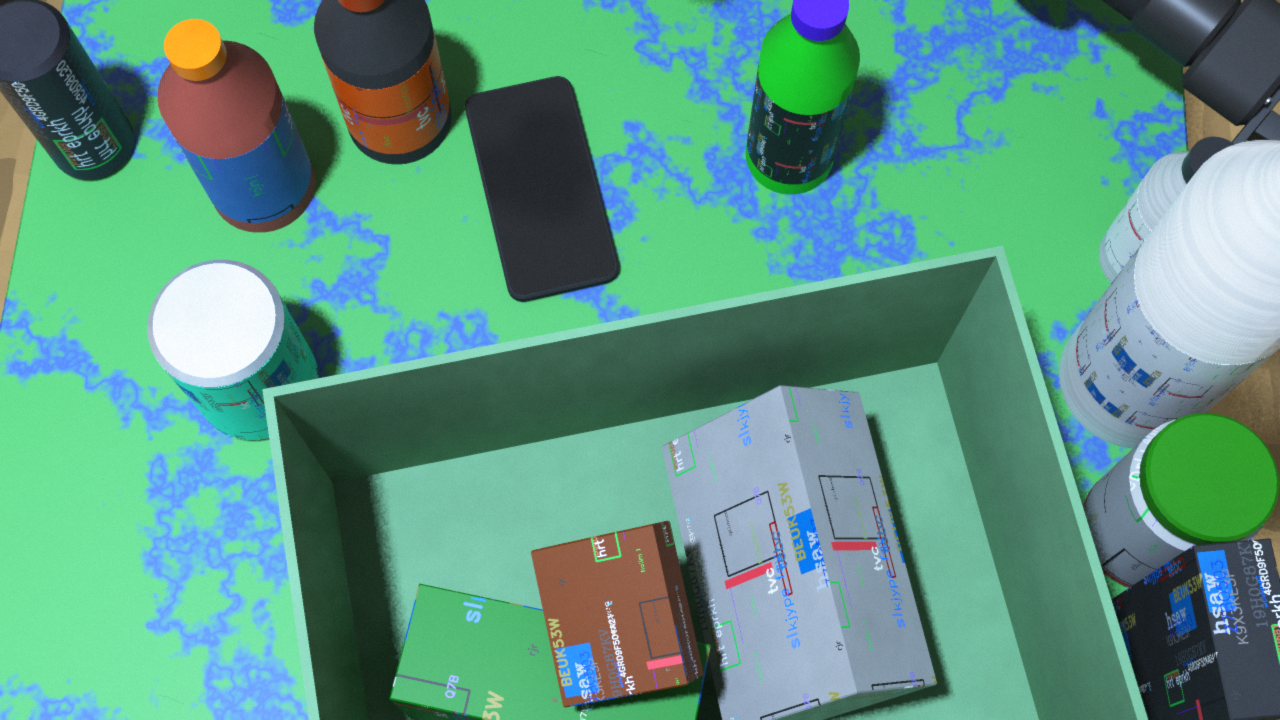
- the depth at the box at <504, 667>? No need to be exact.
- Looks like 830 mm.
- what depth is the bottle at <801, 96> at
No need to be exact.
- Somewhere near 899 mm.
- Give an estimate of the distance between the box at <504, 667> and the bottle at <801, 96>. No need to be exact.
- I get 352 mm.
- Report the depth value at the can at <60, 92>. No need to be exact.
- It's 919 mm away.
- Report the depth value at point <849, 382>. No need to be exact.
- The camera is 975 mm from point <849, 382>.
